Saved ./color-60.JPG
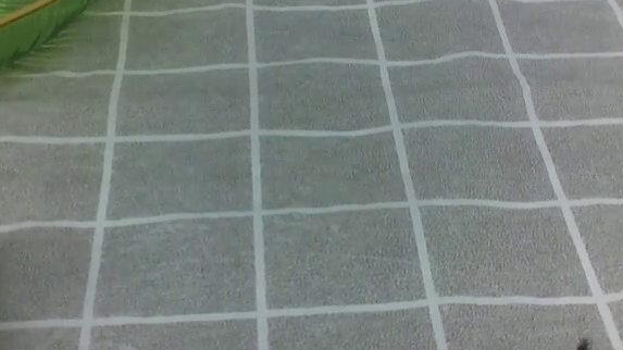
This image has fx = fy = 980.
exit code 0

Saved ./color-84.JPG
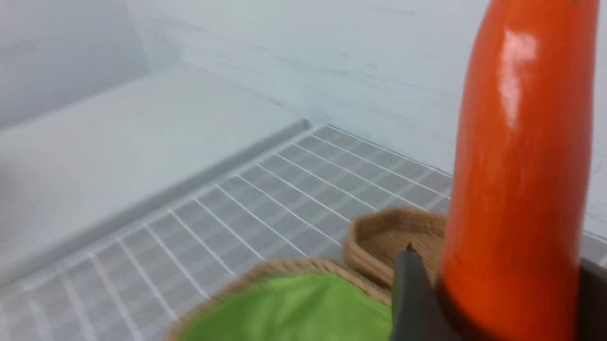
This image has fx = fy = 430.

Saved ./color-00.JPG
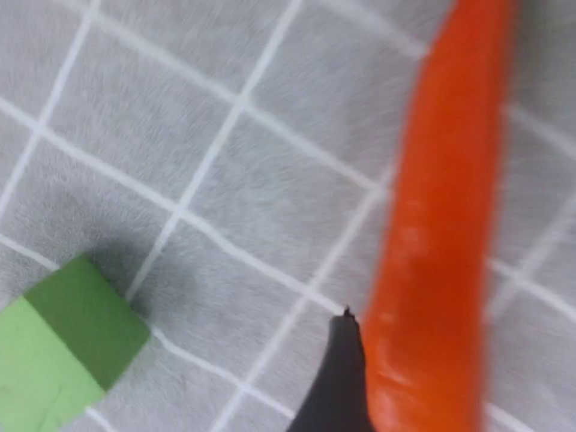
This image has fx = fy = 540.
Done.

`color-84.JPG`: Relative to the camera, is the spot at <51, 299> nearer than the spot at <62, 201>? yes
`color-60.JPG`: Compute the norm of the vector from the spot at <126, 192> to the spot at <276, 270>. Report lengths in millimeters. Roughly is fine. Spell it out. sixty-one millimetres
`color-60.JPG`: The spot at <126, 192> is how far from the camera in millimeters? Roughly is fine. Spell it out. three hundred twenty-two millimetres
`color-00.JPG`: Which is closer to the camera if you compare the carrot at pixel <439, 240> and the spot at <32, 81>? the carrot at pixel <439, 240>
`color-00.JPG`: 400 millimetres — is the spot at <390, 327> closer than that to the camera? yes
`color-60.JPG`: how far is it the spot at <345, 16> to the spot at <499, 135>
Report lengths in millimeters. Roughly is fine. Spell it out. ninety millimetres
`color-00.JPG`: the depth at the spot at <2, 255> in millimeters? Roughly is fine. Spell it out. one hundred ninety-six millimetres
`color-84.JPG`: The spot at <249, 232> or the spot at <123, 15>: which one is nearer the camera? the spot at <249, 232>
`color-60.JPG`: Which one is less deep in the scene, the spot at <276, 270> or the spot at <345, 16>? the spot at <276, 270>
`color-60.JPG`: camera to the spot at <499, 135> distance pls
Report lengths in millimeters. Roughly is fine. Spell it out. three hundred forty-five millimetres
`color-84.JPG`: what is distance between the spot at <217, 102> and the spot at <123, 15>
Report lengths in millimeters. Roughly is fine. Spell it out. four hundred five millimetres
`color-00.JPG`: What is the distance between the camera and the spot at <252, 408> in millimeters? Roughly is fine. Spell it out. one hundred ninety-one millimetres
